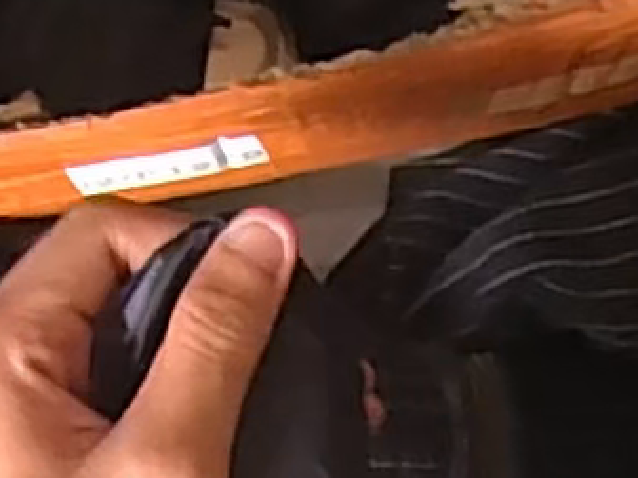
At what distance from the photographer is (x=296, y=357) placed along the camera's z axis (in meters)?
0.271

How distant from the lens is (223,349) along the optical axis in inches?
10.19

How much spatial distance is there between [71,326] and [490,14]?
0.523 feet

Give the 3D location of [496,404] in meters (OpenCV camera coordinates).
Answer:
(0.056, 0.053, 0.437)

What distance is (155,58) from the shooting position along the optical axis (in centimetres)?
47.3

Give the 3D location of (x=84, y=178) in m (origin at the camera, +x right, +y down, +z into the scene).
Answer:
(-0.073, -0.019, 0.411)

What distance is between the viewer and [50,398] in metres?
0.253

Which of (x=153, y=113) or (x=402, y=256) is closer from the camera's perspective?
(x=153, y=113)

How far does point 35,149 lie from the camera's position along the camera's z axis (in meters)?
0.360

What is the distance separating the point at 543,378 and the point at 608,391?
0.020 metres

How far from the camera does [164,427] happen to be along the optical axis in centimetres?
24.8

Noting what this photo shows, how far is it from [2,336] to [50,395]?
0.048ft

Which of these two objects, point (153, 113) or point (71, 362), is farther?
point (153, 113)

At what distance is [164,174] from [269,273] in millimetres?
148

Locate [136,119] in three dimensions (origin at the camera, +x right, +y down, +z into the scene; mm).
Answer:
(-50, -33, 359)

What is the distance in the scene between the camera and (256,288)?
26.6 cm

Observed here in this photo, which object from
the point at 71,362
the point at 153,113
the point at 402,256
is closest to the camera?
the point at 71,362

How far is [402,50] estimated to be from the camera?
357mm

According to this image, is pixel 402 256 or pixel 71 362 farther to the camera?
pixel 402 256

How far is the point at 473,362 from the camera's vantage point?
442 mm

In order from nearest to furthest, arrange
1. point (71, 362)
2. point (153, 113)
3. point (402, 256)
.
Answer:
point (71, 362), point (153, 113), point (402, 256)

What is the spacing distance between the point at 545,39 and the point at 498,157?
0.141 metres

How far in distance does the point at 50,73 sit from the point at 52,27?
16 mm
